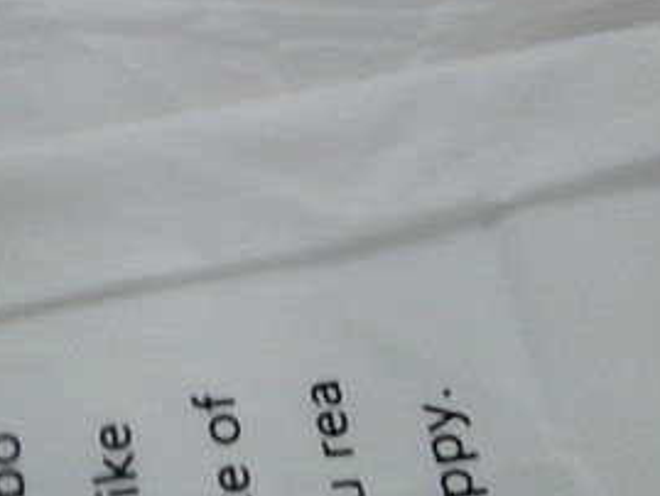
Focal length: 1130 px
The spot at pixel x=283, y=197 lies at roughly 26.1 centimetres from the camera.
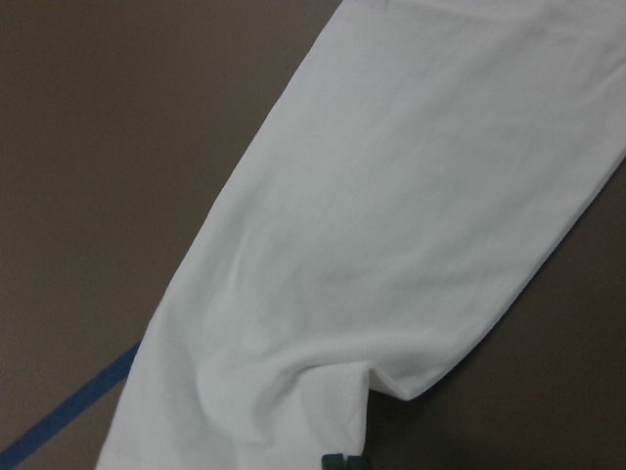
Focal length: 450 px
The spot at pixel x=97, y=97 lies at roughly 27.5 centimetres from the camera.
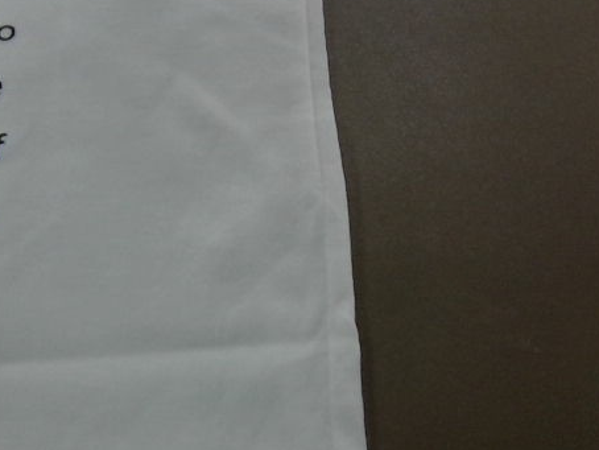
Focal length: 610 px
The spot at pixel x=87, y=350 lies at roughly 16.7 centimetres from the camera.
